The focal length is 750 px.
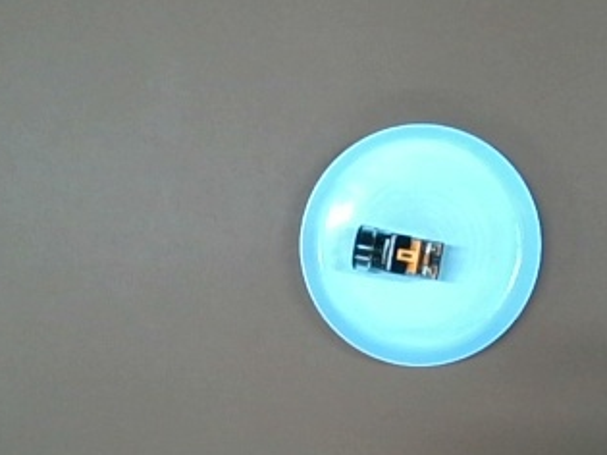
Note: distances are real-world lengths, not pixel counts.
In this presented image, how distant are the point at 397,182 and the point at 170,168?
0.181 meters

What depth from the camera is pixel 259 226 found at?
2.000ft

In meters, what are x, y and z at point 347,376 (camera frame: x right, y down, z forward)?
(0.036, 0.120, 0.594)

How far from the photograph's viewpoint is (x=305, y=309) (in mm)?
602

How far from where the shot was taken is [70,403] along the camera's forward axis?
0.626 meters

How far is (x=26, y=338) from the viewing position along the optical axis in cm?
63.4

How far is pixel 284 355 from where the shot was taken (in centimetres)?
60.3

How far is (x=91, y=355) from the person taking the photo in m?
0.625

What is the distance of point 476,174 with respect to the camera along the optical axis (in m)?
0.578

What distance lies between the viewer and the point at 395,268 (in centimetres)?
55.6

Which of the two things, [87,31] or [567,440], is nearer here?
[567,440]

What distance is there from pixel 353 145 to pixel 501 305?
168 millimetres

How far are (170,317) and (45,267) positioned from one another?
0.109 m

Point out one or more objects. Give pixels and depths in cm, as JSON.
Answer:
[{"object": "blue plate", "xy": [488, 292], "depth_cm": 57.5}]

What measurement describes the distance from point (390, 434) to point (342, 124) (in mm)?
250

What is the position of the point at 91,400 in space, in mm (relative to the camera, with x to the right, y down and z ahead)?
(-173, 142, 624)

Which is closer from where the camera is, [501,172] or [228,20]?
[501,172]
